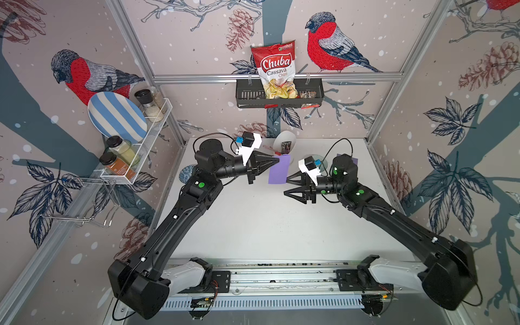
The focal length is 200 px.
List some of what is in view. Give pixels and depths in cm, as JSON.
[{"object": "small seed spice jar", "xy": [157, 97], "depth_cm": 86.1}, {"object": "green sauce jar", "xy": [123, 149], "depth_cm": 65.8}, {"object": "black lid spice grinder", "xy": [144, 97], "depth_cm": 79.6}, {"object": "black hanging wire basket", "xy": [250, 93], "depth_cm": 96.1}, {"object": "blue white striped plate", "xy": [123, 119], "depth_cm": 74.3}, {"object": "orange sauce jar", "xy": [119, 166], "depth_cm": 63.0}]
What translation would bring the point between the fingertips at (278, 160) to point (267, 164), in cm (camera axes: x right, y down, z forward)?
-3.0, 1.2, 0.2
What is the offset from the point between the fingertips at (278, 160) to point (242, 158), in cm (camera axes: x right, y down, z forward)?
-10.4, -0.6, -3.0
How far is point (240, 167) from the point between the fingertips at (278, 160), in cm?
11.6
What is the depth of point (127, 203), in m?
0.815
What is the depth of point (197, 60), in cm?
91.5
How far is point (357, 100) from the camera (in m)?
1.107
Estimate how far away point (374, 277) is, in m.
0.627
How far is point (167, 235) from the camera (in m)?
0.430
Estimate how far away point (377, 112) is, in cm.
114.5
